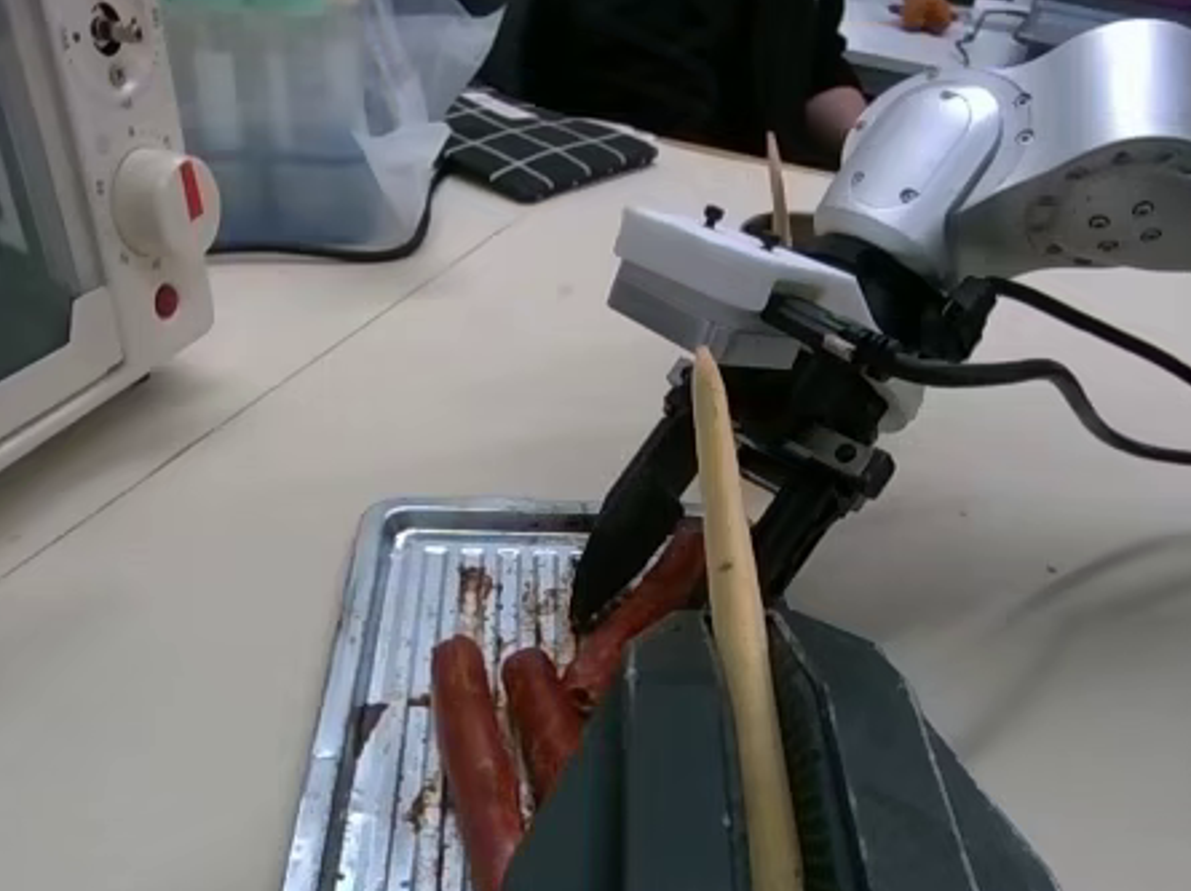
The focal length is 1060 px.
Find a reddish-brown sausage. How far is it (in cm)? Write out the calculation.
Location: (477, 763)
Endpoints: (448, 783), (513, 766)
Apparent span = sqrt((513 - 448)**2 + (783 - 766)**2) = 67 px
True span ~ 1.6 cm
Depth = focal length * true span / apparent span = 1060 * 1.6 / 67 = 25.3 cm
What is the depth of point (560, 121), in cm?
76.9
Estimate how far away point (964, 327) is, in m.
0.324
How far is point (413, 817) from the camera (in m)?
0.260
